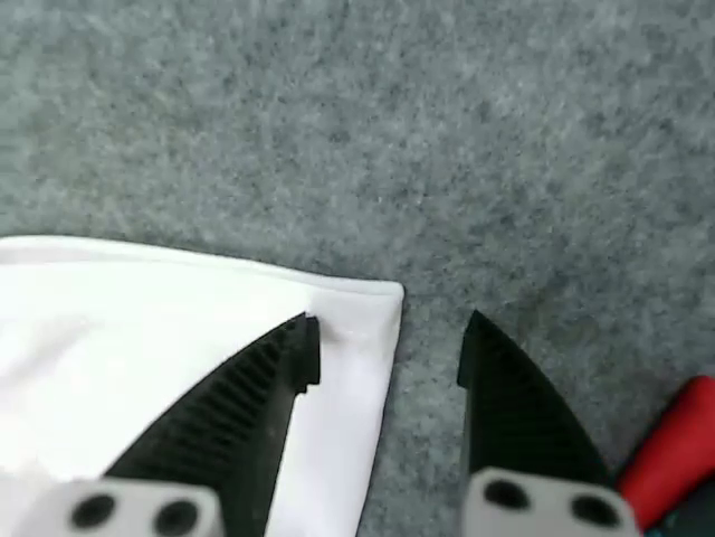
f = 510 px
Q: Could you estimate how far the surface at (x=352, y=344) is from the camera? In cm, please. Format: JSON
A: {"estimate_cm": 13.3}
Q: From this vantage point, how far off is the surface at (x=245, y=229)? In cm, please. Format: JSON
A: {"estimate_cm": 12.4}
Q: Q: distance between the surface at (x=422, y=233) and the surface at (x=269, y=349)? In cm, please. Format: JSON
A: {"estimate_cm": 4.5}
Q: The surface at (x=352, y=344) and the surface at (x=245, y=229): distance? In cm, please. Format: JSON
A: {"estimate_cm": 4.0}
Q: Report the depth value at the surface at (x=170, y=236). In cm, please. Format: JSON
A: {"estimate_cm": 12.5}
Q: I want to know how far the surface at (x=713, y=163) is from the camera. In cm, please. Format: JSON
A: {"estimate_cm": 11.5}
